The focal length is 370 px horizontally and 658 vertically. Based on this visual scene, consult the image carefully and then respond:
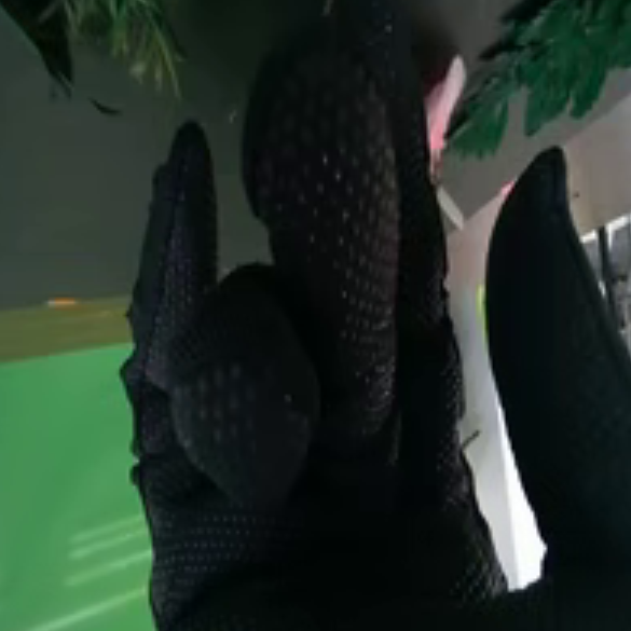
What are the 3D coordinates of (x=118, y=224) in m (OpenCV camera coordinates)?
(-0.106, -0.027, 0.194)

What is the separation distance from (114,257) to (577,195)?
36.5cm

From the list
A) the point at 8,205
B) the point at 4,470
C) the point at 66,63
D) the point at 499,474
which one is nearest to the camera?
the point at 66,63

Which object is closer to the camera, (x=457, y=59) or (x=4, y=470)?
(x=457, y=59)

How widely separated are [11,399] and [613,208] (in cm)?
134.3

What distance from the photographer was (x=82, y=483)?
1067 millimetres

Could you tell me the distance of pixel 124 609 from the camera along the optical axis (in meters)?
1.096

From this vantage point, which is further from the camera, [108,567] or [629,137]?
[108,567]

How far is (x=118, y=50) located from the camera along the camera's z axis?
113 mm

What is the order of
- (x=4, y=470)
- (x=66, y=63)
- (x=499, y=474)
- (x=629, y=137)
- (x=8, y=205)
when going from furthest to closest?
(x=499, y=474)
(x=4, y=470)
(x=629, y=137)
(x=8, y=205)
(x=66, y=63)

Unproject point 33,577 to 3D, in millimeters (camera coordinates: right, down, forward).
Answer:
(-789, 414, 1015)

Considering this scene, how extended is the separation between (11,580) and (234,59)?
4.183 ft

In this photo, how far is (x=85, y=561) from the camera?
106.3 cm

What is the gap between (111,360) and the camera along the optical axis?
110.6 cm

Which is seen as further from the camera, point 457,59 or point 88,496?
point 88,496

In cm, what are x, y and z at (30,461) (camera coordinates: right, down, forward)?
(-80.8, 23.2, 102.2)

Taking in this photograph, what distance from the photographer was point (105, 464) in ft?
3.573

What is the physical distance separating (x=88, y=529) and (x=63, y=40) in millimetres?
1199

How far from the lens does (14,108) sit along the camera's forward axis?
12.2 cm

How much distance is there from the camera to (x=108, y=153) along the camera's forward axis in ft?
0.491

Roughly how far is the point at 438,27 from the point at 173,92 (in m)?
0.096

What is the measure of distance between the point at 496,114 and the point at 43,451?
1256 millimetres

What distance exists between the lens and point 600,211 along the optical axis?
0.368 m
